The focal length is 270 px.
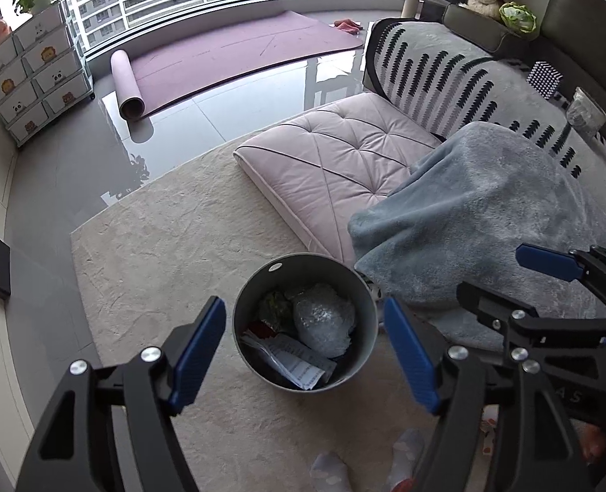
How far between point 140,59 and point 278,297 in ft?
6.36

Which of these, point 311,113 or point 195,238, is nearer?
point 195,238

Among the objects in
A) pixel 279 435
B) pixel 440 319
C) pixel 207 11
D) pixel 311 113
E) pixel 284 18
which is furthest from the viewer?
pixel 284 18

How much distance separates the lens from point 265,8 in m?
1.61

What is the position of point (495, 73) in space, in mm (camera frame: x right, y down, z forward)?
(634, -553, 585)

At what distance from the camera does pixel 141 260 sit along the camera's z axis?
71.6cm

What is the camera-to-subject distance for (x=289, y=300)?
1.762ft

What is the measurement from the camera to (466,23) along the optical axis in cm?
64.3

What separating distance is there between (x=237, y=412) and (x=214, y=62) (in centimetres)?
164.4

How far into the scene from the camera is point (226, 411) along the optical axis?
556 mm

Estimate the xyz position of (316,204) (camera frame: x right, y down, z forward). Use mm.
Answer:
(34, -110, 706)

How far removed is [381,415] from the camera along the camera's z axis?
1.850 feet

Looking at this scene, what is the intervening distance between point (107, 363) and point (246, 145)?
2.579 ft

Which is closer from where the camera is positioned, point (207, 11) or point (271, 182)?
point (271, 182)

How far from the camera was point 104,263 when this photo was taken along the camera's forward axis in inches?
27.46

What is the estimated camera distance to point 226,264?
729 millimetres

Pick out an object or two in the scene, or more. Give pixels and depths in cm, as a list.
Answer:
- pink floor cushion (338, 164): 77.2 cm
- grey fleece blanket (480, 209): 35.3 cm
- beige rug (161, 262): 71.9 cm
- round grey trash bin (305, 262): 46.0 cm

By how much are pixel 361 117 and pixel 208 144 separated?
587 mm
